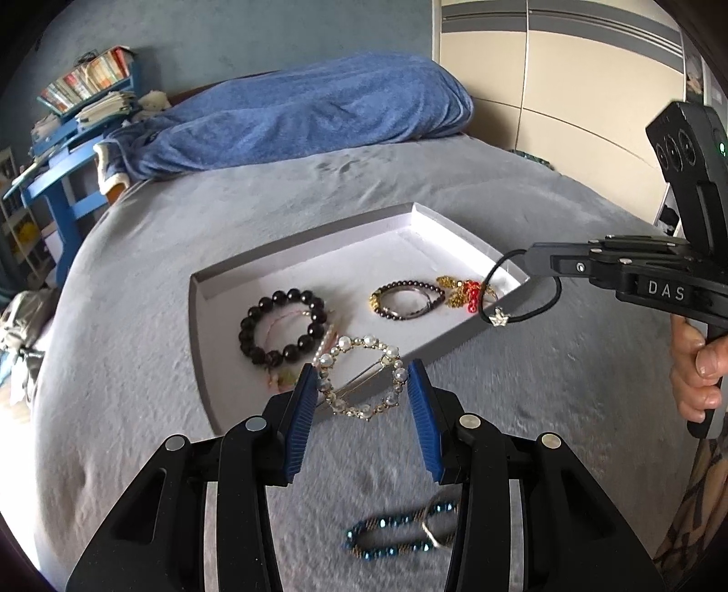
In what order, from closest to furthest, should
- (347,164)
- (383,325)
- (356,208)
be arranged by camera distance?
1. (383,325)
2. (356,208)
3. (347,164)

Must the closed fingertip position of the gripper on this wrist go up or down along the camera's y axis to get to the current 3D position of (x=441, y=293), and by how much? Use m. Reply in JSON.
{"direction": "up", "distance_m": 0.043}

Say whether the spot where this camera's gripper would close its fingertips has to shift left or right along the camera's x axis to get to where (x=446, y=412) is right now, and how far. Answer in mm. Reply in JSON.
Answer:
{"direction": "right", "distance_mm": 27}

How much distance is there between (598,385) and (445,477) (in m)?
0.229

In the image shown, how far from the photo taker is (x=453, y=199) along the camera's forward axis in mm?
466

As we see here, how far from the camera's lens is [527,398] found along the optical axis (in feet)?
0.610

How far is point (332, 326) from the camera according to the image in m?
0.241

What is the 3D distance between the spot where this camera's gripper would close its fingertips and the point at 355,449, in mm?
74

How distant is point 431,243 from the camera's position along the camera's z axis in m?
0.341

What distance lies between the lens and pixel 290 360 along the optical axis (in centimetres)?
21.5

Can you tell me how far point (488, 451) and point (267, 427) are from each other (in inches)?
2.50

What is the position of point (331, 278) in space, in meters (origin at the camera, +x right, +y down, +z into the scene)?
(-0.035, -0.024, 0.296)

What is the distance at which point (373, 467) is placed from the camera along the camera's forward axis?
0.158 metres

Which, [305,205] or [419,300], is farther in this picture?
[305,205]

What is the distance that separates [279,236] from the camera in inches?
14.87

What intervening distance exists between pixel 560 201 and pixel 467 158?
32.4 centimetres

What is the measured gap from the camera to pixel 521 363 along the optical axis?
8.33 inches

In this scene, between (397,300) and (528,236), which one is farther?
(528,236)

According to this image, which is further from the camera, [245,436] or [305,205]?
[305,205]

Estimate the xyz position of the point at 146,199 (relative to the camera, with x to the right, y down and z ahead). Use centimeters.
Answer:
(-57.7, -26.9, 54.0)

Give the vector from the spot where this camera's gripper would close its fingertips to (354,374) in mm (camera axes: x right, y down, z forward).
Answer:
(-7, 21, 80)

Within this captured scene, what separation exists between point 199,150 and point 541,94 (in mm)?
1566

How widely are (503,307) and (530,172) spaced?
64.3 centimetres

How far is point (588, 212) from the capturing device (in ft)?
1.491

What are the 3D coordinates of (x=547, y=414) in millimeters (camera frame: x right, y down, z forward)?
(144, 89, 173)

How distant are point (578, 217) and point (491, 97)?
1.357m

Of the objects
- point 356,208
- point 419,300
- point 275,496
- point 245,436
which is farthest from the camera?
point 356,208
